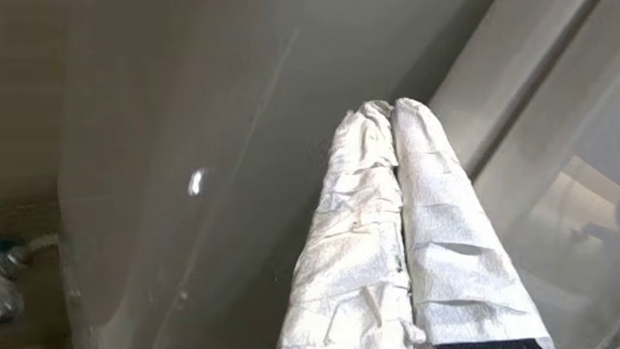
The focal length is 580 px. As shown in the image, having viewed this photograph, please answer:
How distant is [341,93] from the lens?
0.157 meters

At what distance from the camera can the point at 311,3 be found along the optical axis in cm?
14.0

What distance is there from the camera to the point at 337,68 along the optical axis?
149 mm

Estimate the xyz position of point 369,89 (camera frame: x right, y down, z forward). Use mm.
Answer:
(17, -24, 157)

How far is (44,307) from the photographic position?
63.3 cm

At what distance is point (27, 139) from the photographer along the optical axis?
1.479 ft

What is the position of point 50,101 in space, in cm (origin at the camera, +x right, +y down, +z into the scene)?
(-19.3, -5.5, 43.1)

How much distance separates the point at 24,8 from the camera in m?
0.369

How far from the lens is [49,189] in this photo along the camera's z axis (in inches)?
19.65

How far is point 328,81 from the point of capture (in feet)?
0.500

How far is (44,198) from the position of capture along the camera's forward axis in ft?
1.663
